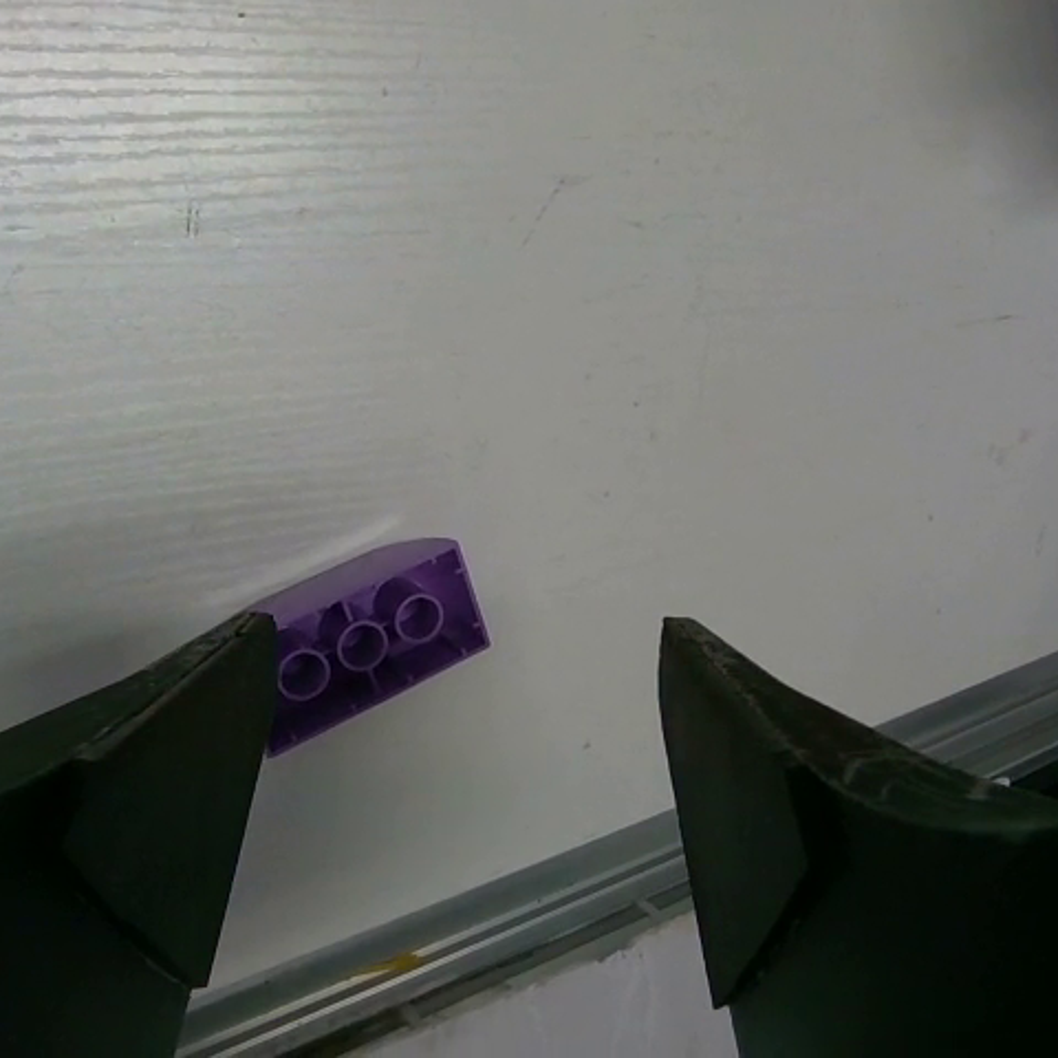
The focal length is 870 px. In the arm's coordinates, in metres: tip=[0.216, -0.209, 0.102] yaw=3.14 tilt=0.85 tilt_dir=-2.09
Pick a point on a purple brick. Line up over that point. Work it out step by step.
Purple brick: pixel (386, 618)
Spot straight below the gripper: (309, 549)
Gap right in the image ≈ 0.014 m
Gap up in the image ≈ -0.015 m
Image right, in the arm's axes = (cos(yaw), sin(yaw)) = (cos(3.14), sin(3.14)) = (-1.000, 0.002)
Image up, in the arm's axes = (-sin(yaw), cos(yaw)) = (-0.002, -1.000)
Move = gap right × image right + gap up × image up = 0.014 × (-1.000, 0.002) + (-0.015) × (-0.002, -1.000) = (-0.014, 0.015) m
New position = tip + move = (0.216, -0.209) + (-0.014, 0.015) = (0.202, -0.194) m
Distance to move = √((-0.014)² + 0.015²) = 0.021 m
Already lined up (within 0.02 m)? 0.021 ≥ 0.02, so no
